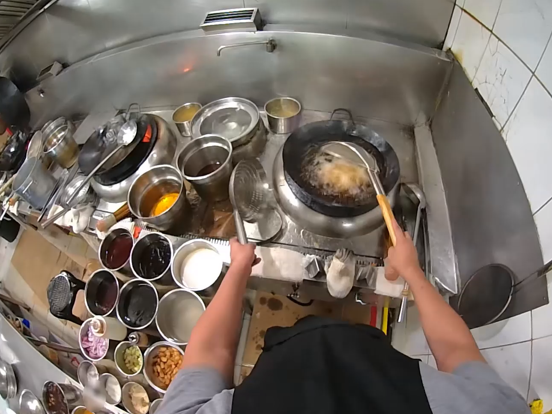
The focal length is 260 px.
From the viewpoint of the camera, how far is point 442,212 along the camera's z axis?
0.879 metres

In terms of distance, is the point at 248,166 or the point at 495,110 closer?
the point at 495,110

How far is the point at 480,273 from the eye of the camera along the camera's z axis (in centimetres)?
54.5

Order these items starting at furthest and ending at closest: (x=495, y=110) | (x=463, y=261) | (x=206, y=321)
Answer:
(x=463, y=261) > (x=495, y=110) > (x=206, y=321)

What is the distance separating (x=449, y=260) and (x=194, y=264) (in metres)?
0.888

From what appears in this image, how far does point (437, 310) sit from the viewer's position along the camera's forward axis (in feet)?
1.447

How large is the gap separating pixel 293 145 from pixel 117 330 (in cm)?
89.8

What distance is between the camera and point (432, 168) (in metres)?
0.989

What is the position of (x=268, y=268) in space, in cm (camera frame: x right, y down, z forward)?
(-2.4, 20.2, 84.8)

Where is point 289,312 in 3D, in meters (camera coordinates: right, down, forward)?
(0.070, 0.598, 1.405)

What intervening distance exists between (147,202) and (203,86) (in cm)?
74.8

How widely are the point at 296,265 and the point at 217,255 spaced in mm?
255

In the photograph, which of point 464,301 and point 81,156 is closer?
point 464,301

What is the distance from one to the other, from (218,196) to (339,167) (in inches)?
19.49

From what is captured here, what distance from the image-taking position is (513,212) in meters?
0.490

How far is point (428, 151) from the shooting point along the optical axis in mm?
1037

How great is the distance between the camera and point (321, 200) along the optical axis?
0.885m

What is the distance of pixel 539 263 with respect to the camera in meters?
0.351

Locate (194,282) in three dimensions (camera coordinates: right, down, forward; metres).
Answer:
(-0.264, 0.239, 0.794)

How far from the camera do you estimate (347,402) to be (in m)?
0.213

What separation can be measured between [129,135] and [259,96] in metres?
0.687

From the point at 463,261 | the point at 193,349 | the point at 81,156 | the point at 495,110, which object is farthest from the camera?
the point at 81,156
